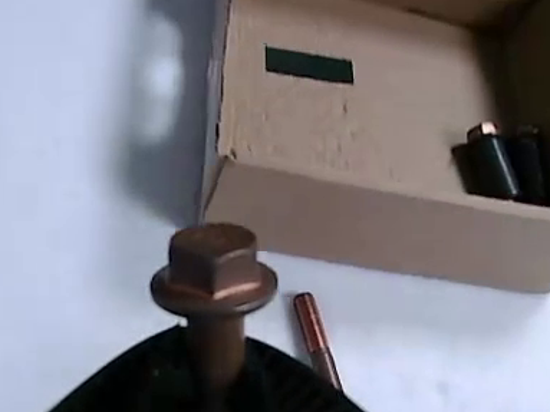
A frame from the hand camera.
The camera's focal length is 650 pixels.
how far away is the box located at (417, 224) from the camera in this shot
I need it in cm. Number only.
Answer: 27.3
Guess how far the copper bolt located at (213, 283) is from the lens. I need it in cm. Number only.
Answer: 10.4
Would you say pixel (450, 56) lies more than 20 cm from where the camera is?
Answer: Yes
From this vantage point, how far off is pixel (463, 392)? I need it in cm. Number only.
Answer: 28.9
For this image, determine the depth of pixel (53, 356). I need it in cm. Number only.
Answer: 24.8
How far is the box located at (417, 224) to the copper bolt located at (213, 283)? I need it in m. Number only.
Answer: 0.183
